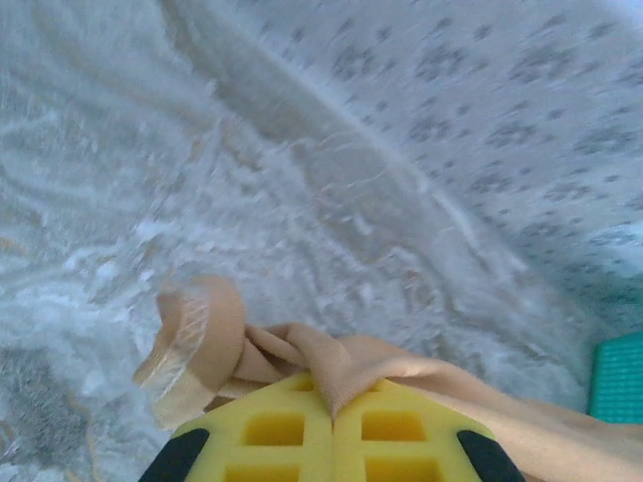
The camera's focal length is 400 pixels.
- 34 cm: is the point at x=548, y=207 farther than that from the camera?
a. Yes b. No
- a
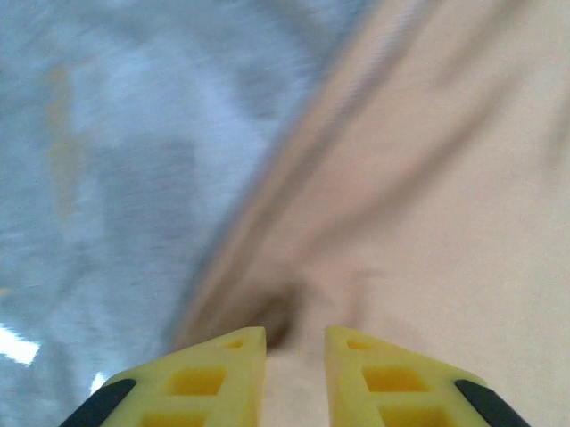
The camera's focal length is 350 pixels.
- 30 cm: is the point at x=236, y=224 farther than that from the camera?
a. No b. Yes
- a
